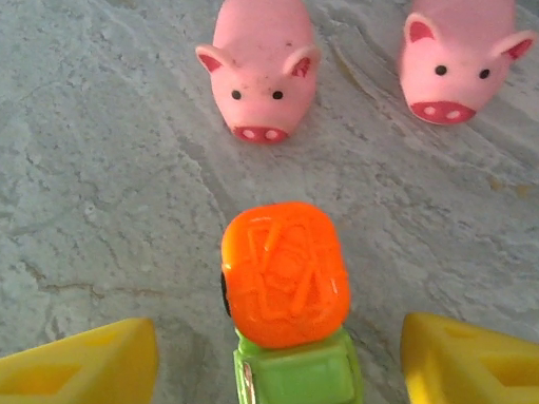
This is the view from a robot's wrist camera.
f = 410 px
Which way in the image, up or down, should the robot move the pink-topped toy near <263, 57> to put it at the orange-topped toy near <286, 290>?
Down
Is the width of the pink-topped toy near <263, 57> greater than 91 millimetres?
Nope
